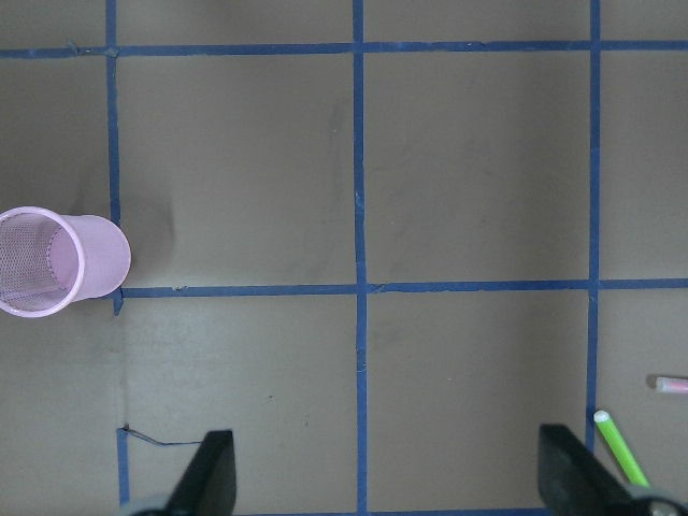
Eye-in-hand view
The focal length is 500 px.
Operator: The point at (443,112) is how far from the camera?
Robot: About 49.7cm.
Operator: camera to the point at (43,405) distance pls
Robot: Its depth is about 50.8cm.
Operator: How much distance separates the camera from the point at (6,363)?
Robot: About 50.5cm from the camera.
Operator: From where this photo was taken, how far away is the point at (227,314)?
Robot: I'd estimate 50.5cm.
